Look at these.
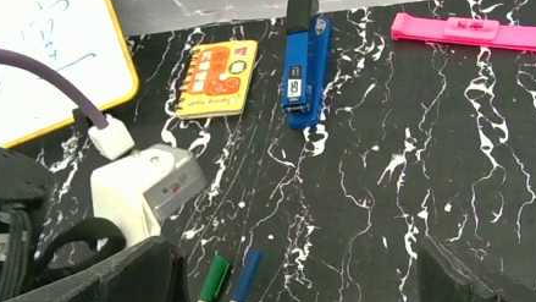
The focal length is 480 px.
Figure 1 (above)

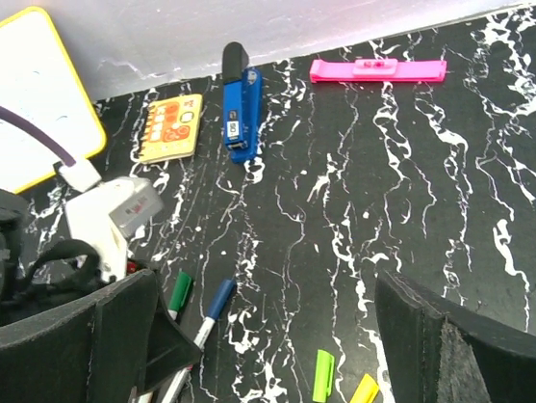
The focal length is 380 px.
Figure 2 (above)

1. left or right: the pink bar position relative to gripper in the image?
right
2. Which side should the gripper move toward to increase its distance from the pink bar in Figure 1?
left
